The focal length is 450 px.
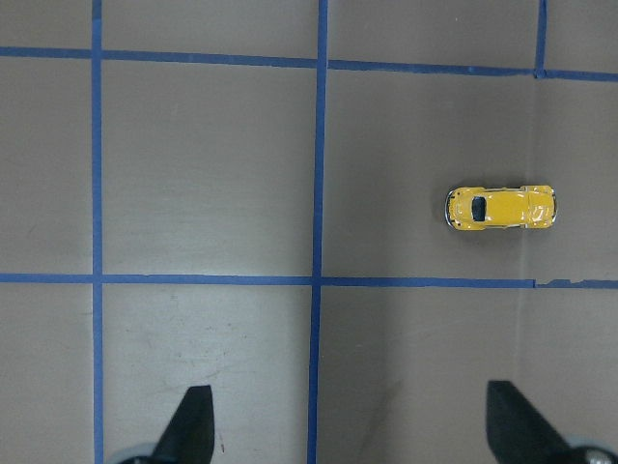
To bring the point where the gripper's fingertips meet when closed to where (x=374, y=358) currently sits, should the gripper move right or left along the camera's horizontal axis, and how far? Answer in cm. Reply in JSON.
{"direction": "right", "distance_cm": 6.0}

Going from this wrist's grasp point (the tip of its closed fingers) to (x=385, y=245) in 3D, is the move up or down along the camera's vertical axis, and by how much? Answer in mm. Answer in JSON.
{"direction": "up", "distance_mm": 45}

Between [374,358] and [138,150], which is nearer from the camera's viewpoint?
[138,150]

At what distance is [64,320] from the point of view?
1.616 ft

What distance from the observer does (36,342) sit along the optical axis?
49.3 cm

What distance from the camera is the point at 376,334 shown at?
20.27 inches

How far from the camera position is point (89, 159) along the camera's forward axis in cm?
48.2

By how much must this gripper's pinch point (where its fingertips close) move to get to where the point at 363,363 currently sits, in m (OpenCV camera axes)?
(0.047, 0.093, 0.356)

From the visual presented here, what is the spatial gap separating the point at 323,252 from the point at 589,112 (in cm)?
34.4

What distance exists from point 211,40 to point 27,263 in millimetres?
314

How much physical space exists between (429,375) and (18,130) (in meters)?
0.528

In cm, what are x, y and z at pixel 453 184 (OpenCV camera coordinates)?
(16.1, -5.6, 50.9)

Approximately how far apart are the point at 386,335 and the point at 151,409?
11.02 inches

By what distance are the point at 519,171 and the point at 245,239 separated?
320 millimetres

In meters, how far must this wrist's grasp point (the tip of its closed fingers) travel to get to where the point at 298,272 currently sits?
0.346

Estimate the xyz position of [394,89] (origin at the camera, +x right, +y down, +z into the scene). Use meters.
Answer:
(0.092, -0.160, 0.496)

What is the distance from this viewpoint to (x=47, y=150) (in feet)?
1.570

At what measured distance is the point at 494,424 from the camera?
13.9 cm

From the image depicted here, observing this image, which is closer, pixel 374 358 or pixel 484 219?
pixel 484 219

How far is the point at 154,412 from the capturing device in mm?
506

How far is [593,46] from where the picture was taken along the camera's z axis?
50.6 cm

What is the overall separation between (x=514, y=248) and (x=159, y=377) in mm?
430

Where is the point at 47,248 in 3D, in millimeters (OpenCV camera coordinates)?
(-287, 16, 486)

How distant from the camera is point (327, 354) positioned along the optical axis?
51.3 centimetres
